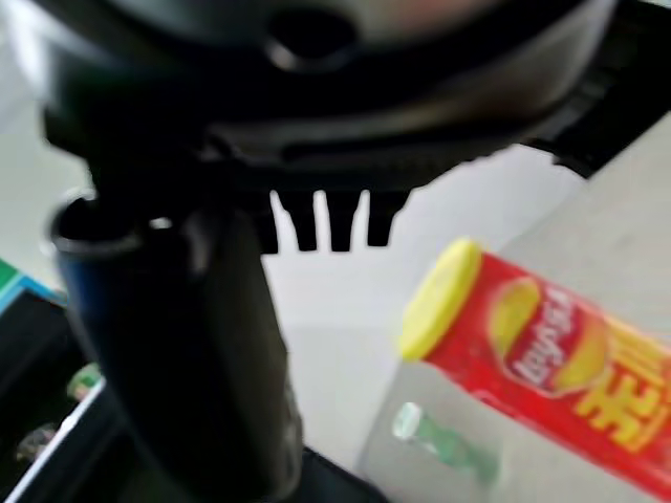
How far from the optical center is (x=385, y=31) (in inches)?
1.68

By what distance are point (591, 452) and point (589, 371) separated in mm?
36

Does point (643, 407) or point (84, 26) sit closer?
point (84, 26)

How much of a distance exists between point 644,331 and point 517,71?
0.37 meters

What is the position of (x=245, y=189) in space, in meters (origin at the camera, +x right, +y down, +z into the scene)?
(-0.020, -0.017, 0.072)

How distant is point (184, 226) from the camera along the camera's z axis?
2.41 inches

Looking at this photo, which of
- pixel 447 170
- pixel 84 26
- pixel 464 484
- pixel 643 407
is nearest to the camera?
pixel 84 26

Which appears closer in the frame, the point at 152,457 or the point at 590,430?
the point at 152,457

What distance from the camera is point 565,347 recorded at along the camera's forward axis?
0.13m

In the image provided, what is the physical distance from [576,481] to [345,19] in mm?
401

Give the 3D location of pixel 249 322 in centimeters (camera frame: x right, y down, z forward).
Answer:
(-2.0, 1.4, 7.5)

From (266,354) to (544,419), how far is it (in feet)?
0.41

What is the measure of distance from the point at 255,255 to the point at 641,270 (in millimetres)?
439

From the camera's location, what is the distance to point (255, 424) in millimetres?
83

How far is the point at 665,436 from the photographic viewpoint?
0.12 metres

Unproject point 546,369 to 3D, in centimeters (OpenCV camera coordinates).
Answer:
(8.7, 4.4, 13.1)

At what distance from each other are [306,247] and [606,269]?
0.43m

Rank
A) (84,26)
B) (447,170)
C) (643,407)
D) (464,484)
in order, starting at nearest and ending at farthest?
(84,26) < (447,170) < (643,407) < (464,484)

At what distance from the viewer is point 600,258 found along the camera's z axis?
43.1 cm

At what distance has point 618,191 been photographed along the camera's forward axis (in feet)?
1.57

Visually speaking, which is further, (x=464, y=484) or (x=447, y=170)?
(x=464, y=484)

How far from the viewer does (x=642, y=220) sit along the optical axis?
383 mm

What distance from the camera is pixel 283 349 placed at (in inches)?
3.69
